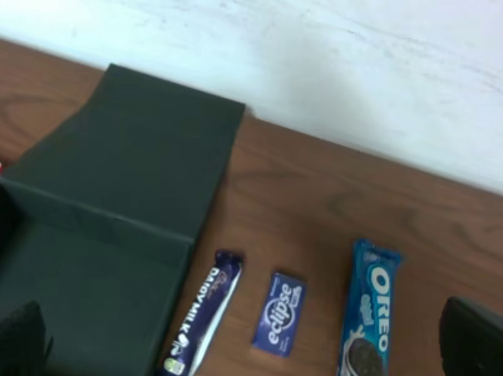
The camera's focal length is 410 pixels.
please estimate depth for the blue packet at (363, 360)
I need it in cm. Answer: 39.4
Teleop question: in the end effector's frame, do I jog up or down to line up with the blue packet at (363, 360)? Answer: down
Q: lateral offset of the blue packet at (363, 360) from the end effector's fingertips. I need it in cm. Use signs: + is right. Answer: +12.3
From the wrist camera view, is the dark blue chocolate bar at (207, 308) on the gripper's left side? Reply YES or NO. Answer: YES
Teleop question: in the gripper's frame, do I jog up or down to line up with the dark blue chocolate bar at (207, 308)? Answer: down
